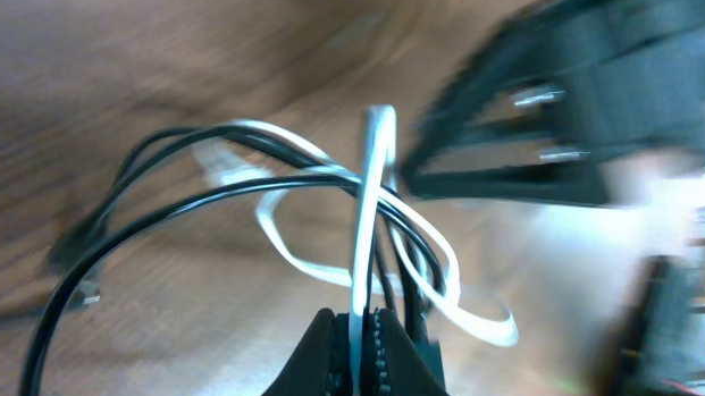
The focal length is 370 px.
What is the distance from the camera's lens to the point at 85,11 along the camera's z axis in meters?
0.247

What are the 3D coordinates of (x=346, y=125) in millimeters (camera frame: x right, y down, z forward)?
(-5, -61, 313)

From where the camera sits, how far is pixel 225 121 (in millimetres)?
269

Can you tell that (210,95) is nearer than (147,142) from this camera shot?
No

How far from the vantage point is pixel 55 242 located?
0.686 feet

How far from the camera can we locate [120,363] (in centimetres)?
20.8

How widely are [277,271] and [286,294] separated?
0.055 feet

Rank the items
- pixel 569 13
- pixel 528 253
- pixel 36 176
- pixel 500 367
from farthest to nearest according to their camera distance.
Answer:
pixel 528 253
pixel 500 367
pixel 36 176
pixel 569 13

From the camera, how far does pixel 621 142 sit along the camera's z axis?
10.7 centimetres

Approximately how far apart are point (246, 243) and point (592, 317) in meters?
0.361

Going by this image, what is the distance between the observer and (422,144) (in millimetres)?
149

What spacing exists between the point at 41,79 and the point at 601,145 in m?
0.296

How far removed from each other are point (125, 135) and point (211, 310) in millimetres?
126

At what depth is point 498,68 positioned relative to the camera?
114 mm

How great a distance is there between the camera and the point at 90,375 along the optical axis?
0.659 feet

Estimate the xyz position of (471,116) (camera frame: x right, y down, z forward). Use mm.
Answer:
(43, -29, 131)

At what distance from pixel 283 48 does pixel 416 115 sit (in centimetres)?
13.3

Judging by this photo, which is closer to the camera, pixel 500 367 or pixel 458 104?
pixel 458 104

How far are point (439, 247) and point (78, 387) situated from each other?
0.262 m

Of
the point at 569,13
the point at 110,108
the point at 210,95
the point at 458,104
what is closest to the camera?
the point at 569,13

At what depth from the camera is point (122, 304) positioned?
0.215 metres

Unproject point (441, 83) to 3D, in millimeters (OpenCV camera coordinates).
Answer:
(90, -116, 374)

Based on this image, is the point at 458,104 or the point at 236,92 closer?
the point at 458,104
